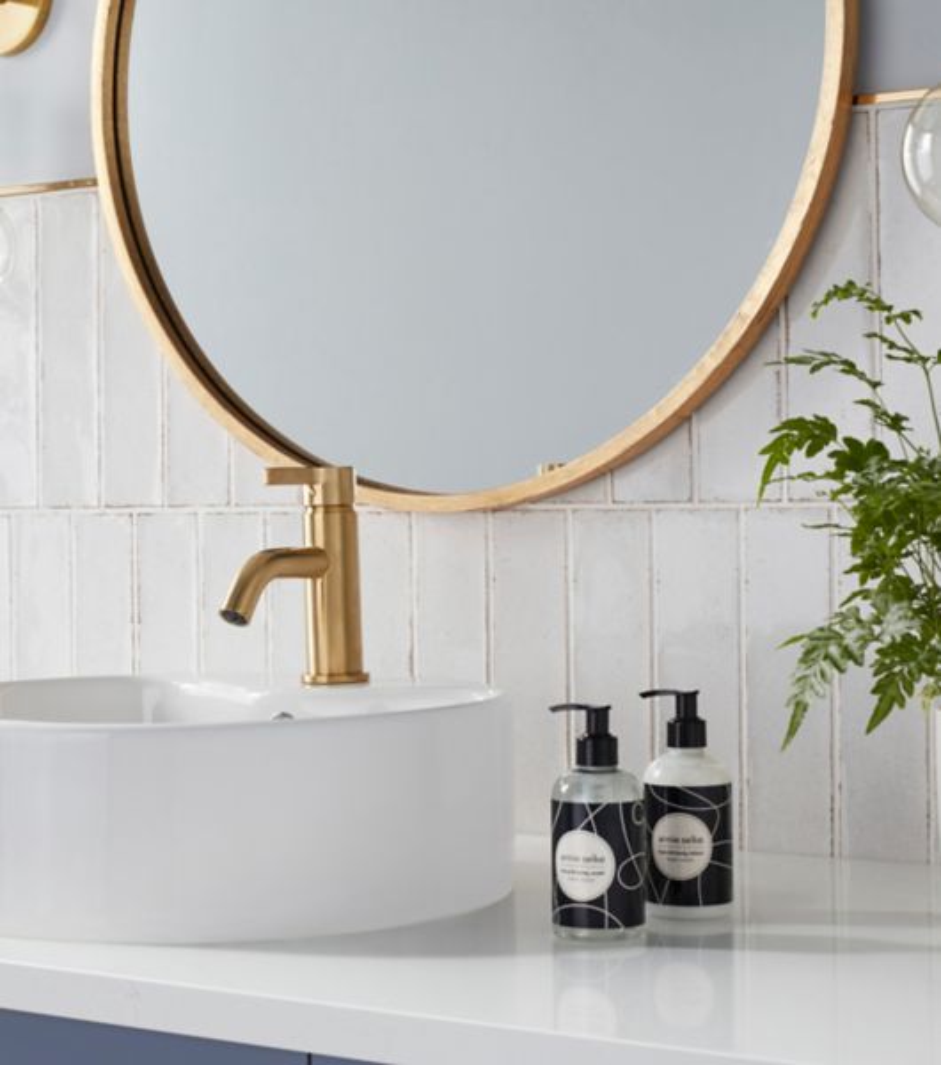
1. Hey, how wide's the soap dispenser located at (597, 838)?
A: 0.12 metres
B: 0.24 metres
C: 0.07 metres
C: 0.07 metres
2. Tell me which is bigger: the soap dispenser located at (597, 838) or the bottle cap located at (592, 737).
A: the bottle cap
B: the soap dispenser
B: the soap dispenser
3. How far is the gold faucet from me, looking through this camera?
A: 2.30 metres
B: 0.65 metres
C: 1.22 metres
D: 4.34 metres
A: 2.30 metres
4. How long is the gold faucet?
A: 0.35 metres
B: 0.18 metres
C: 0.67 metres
B: 0.18 metres
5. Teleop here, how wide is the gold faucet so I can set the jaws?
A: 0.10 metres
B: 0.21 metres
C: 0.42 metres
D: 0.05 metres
A: 0.10 metres
